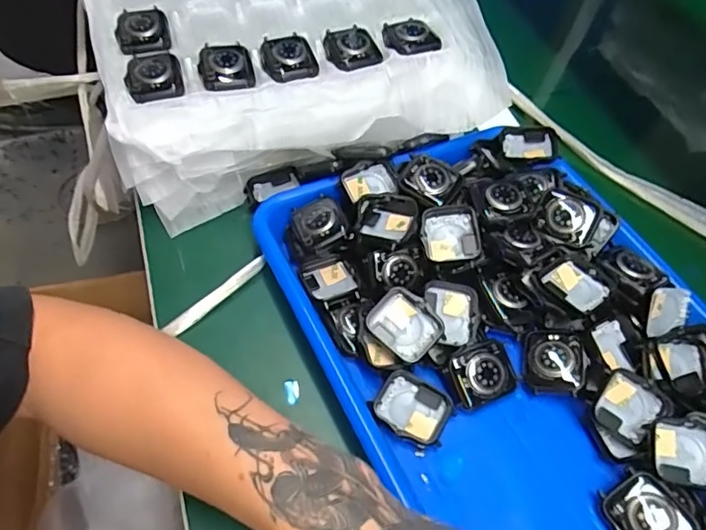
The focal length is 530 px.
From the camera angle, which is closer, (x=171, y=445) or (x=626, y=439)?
(x=171, y=445)

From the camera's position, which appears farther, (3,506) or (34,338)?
(3,506)

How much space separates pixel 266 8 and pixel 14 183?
1260 mm

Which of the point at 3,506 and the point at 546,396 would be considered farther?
the point at 3,506

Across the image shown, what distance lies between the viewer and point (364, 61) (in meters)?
0.409

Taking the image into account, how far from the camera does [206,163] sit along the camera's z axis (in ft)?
1.261

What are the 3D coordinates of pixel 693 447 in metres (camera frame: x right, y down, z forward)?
(0.198, 0.107, 0.314)

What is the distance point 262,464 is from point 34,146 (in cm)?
156.2

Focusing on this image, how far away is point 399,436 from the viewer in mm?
313

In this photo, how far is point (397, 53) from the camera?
1.343 feet

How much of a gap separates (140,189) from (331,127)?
0.145 metres

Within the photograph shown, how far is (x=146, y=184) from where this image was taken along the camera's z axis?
15.28 inches

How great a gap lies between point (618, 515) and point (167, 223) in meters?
0.343

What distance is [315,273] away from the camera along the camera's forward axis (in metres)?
0.383

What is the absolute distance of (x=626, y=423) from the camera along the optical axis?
0.325 metres

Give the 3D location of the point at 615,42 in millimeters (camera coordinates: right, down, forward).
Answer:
(423, -357, 909)

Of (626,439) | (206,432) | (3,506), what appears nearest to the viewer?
(206,432)

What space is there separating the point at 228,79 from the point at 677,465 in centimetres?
37.8

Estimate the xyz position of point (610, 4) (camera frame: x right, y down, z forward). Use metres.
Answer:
(0.412, -0.416, 0.907)

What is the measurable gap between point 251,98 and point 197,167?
0.202 ft

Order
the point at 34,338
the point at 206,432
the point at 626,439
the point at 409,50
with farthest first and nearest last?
the point at 409,50
the point at 626,439
the point at 34,338
the point at 206,432

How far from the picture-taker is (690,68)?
81.2 centimetres

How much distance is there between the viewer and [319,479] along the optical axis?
22.3 centimetres
